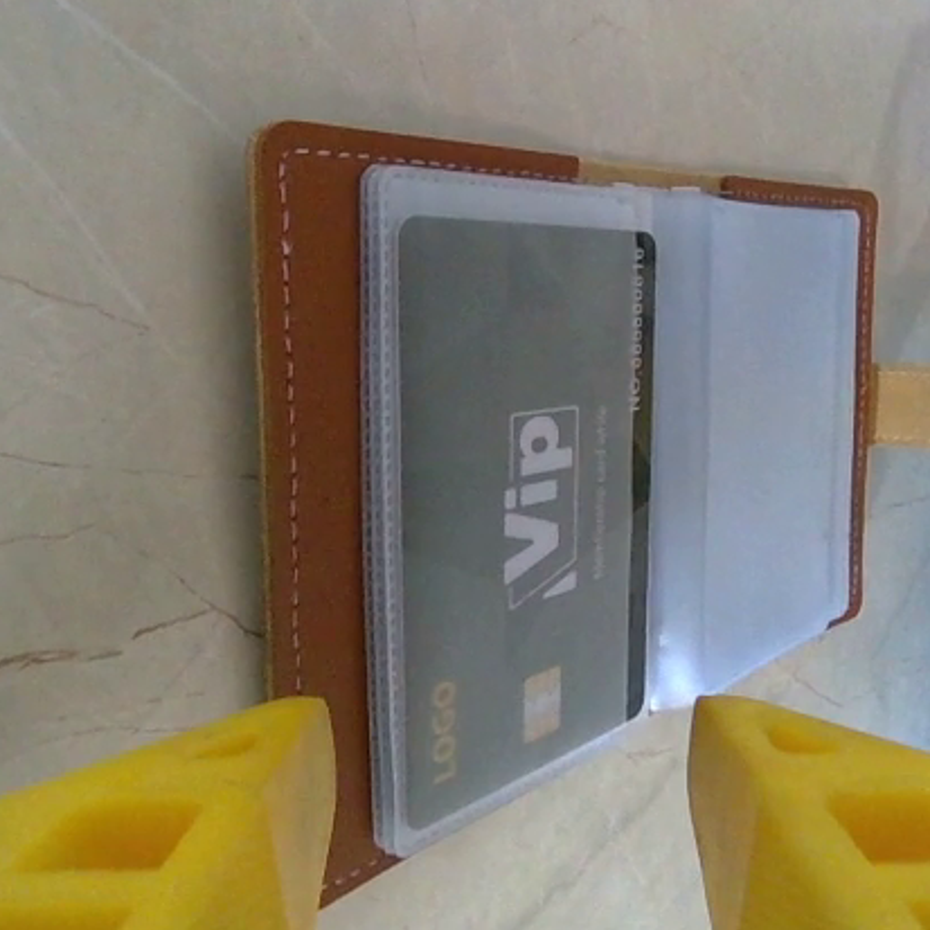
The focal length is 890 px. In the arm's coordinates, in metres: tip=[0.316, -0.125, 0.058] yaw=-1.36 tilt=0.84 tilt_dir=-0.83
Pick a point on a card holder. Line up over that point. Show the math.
Card holder: pixel (309, 453)
Where the gripper would land: (333, 666)
Offset right in the image: about -0.004 m
Offset up in the image: about 0.029 m
Image right, in the arm's axes = (cos(yaw), sin(yaw)) = (cos(-1.36), sin(-1.36)) = (0.209, -0.978)
Image up, in the arm's axes = (-sin(yaw), cos(yaw)) = (0.978, 0.209)
Move = offset right * image right + offset up * image up = -0.004 * (0.209, -0.978) + 0.029 * (0.978, 0.209) = (0.028, 0.010) m
Goal = tip + move = (0.316, -0.125) + (0.028, 0.010) = (0.344, -0.115) m
Length of the move = sqrt(0.028^2 + 0.010^2) = 0.030 m
Lined up before moving (within 0.02 m)? 0.030 >= 0.02, so no
